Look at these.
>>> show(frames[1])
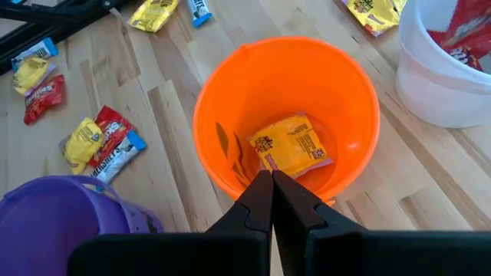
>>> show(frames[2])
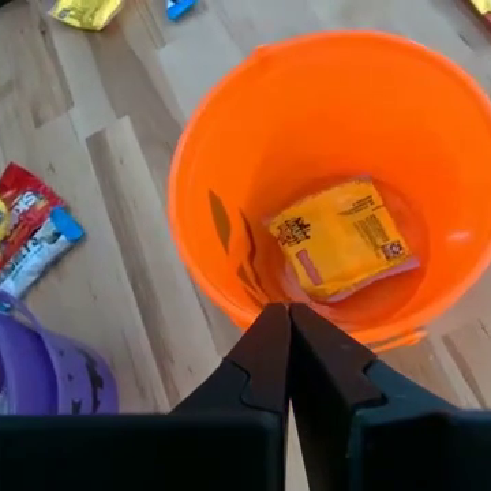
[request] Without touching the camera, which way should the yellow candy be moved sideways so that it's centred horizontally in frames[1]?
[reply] right
